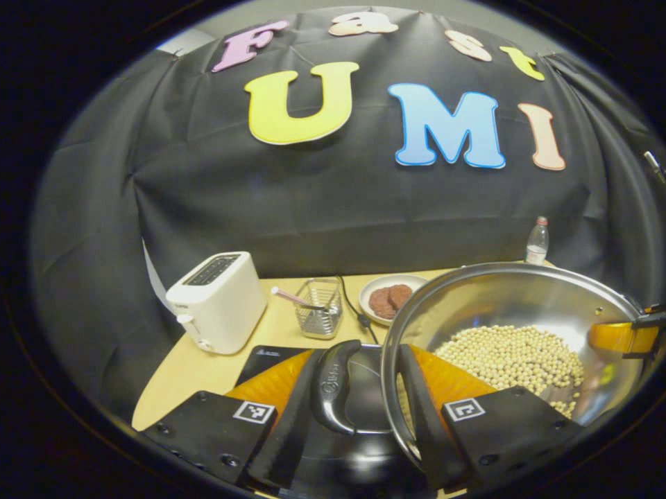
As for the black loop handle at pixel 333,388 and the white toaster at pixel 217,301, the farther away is the white toaster.
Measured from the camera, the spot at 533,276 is 187 mm away.
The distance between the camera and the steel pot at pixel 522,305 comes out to 191 mm.
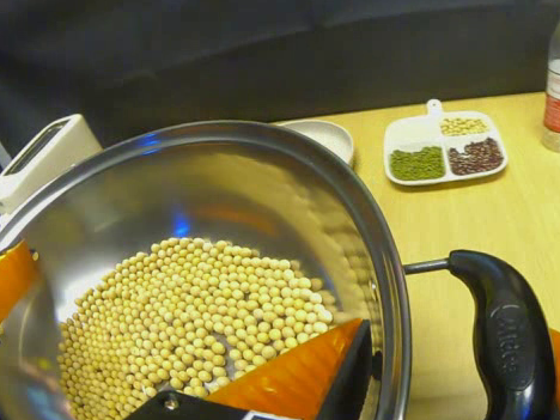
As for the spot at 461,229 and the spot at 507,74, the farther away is the spot at 507,74.
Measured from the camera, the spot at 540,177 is 370 mm away.
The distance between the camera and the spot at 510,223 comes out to 345 mm.
